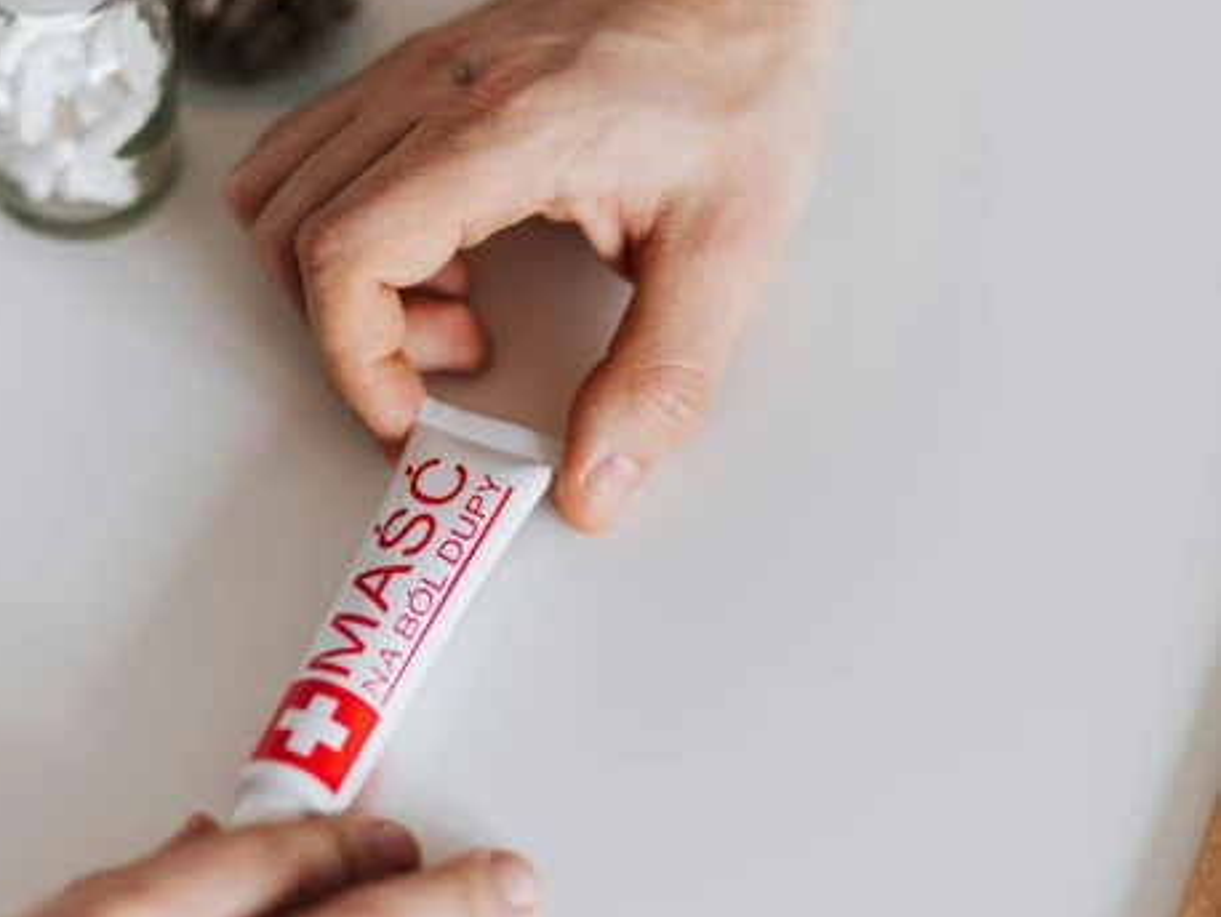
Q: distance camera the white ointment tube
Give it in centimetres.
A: Estimated at 59.9 cm.
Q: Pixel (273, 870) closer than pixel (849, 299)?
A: yes
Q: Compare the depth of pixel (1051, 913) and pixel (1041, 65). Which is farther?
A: It would be pixel (1041, 65).
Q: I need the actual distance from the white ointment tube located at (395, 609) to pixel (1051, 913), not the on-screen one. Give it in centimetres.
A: approx 13.7 cm
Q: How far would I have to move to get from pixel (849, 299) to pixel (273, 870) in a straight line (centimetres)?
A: 18.5 cm or so.
